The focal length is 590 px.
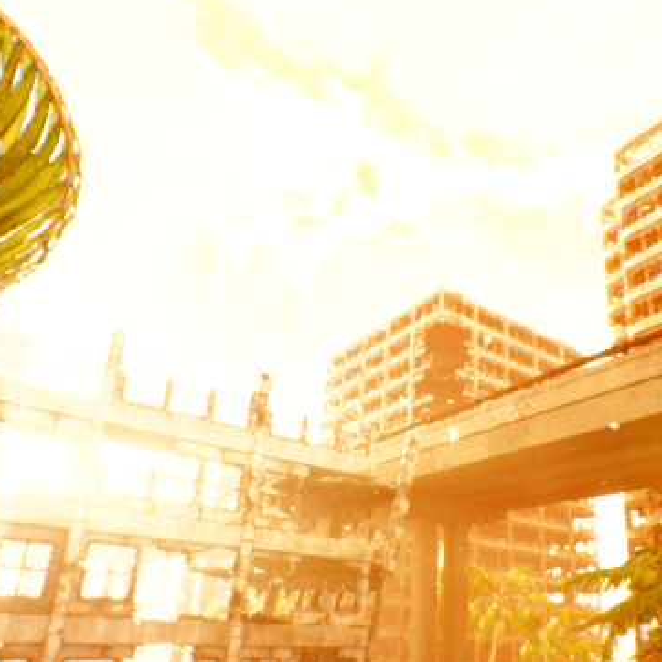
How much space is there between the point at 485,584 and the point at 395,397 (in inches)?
1183

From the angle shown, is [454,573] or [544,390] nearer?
[544,390]

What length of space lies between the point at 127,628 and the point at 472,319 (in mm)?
55175

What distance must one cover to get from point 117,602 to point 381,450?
23.5 metres

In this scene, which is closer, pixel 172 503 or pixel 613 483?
pixel 172 503

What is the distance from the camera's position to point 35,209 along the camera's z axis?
269 cm

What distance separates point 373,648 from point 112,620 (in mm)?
9325

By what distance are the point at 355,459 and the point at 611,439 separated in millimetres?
12475

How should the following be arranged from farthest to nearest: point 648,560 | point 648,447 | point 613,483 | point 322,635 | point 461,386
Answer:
point 461,386
point 613,483
point 648,447
point 322,635
point 648,560

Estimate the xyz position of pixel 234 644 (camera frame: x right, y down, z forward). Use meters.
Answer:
(-2.98, 9.81, 17.44)

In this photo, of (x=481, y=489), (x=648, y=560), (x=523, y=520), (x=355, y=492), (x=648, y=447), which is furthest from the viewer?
(x=523, y=520)

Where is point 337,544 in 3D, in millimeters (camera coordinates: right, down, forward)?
(261, 7821, 20525)

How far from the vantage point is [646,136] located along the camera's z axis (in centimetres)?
5008

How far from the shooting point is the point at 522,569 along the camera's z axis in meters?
36.5

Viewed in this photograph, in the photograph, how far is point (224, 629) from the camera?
17519mm

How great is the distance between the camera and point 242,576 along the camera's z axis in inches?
723

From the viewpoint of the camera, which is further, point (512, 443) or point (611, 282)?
point (611, 282)

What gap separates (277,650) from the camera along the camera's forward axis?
59.5 feet

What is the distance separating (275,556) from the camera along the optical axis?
763 inches

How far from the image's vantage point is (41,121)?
9.32 feet

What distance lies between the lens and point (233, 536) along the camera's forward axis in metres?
18.8

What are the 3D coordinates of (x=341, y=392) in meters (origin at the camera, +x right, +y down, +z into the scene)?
(1.63, 8.53, 77.82)

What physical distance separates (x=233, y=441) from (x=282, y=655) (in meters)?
7.28
